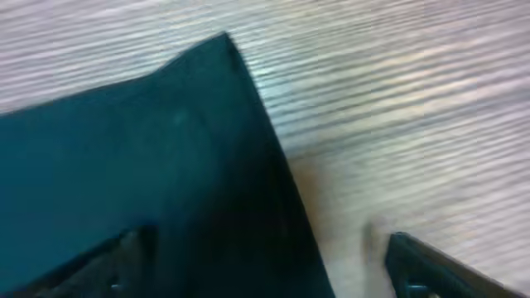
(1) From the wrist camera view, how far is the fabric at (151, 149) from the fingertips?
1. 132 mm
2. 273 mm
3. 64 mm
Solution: 3
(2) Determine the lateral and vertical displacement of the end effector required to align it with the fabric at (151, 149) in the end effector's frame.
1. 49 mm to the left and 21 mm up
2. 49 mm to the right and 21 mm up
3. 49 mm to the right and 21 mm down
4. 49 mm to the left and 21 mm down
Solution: 1
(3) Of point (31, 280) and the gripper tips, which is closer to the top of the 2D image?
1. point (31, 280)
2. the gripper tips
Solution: 2
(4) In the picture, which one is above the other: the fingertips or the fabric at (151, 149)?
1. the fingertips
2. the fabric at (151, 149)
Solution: 2
